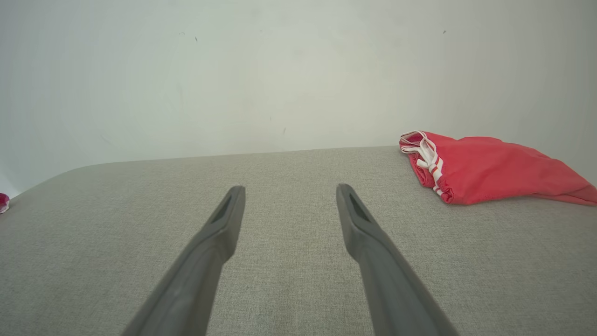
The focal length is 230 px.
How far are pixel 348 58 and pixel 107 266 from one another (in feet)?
1.920

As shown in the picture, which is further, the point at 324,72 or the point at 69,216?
the point at 324,72

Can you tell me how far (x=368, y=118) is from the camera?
23.53 inches

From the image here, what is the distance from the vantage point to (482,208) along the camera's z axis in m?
0.265

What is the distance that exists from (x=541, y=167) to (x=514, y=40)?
39.0 cm

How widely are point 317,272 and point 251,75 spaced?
530mm

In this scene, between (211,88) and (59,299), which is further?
(211,88)

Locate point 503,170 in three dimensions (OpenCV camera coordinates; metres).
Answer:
(0.262, -0.019, 0.289)

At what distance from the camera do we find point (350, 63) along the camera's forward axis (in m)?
0.544

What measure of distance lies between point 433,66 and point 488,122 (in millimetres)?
211

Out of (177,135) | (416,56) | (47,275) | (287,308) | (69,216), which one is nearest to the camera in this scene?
(287,308)

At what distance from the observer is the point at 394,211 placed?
10.78 inches

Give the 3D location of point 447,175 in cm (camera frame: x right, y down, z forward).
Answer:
(18.5, -1.2, 28.7)

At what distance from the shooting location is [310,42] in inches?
20.90

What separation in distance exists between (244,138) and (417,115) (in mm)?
467

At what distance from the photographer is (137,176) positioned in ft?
1.400

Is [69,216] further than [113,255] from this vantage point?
Yes

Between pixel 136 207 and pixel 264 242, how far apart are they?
0.706 ft

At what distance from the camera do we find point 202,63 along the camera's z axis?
1.883 feet

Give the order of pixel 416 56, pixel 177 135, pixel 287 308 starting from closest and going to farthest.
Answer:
pixel 287 308 < pixel 416 56 < pixel 177 135

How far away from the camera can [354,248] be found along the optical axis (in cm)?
8.7

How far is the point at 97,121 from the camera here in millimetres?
674

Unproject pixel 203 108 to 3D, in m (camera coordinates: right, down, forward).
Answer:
(-0.267, -0.212, 0.626)
